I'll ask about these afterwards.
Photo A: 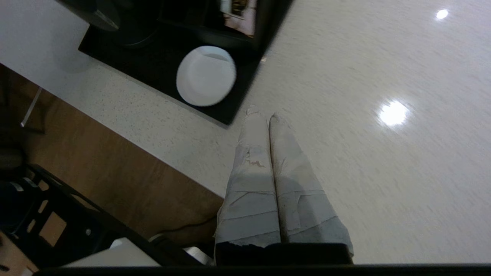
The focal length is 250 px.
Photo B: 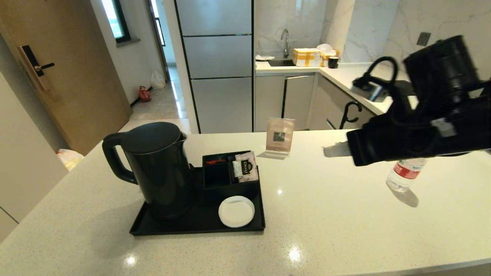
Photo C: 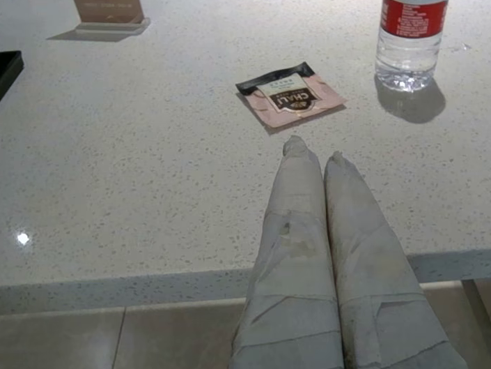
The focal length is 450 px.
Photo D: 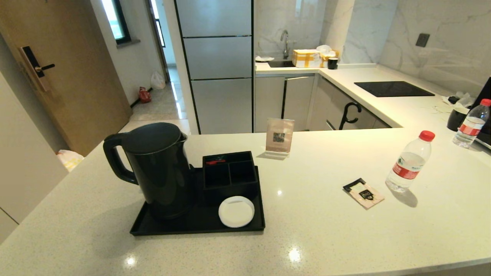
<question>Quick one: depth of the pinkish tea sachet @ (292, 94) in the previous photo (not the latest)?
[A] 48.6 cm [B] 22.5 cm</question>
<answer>A</answer>
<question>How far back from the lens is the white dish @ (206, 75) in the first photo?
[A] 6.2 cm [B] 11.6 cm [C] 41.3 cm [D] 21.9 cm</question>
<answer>C</answer>
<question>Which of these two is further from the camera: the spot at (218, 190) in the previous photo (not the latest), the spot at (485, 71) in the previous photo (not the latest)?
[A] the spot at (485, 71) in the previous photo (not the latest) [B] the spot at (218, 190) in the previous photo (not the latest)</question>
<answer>A</answer>
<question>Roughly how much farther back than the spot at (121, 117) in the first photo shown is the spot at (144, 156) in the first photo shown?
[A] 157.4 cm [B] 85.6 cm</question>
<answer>B</answer>
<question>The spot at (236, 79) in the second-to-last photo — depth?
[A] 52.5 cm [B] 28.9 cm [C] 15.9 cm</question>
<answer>A</answer>
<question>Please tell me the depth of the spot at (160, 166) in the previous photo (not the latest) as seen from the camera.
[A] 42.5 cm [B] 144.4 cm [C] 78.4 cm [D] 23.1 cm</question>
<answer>A</answer>
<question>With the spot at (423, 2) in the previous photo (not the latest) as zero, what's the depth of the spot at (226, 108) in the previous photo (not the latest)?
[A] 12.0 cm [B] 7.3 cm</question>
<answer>B</answer>
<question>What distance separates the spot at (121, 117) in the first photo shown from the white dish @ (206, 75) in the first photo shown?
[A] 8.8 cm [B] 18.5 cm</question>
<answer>B</answer>
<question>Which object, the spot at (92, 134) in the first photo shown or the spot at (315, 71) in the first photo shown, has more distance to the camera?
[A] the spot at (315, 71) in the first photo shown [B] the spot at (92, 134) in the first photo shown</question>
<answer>B</answer>
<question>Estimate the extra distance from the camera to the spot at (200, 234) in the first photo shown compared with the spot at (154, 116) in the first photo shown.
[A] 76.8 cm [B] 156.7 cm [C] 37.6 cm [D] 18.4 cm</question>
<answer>A</answer>
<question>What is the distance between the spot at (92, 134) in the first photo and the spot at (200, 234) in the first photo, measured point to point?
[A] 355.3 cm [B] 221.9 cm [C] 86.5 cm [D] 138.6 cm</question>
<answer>C</answer>
